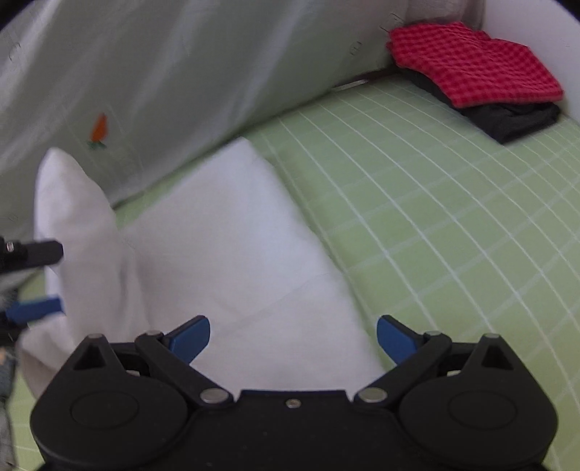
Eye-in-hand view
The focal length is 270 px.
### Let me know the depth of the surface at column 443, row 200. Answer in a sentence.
The depth is 0.221 metres.

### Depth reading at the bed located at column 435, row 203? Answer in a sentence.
It's about 0.221 metres away.

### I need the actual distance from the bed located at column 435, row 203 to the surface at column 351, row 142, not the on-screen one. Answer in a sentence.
The distance is about 0.141 metres.

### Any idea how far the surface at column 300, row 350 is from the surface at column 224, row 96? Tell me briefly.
About 0.368 metres apart.

